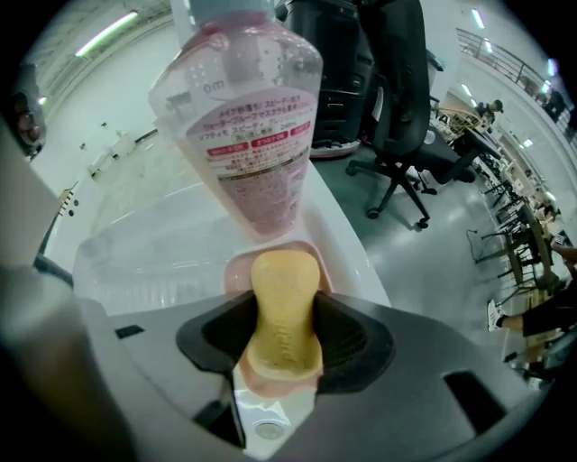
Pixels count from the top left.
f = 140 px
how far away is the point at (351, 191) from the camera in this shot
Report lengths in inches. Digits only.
32.3
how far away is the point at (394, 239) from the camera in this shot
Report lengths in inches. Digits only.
26.9
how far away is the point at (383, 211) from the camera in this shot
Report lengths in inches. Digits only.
30.1
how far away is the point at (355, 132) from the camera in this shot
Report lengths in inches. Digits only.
32.4
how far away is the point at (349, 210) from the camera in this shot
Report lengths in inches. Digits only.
29.9
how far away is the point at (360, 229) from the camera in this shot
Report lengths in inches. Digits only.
27.9
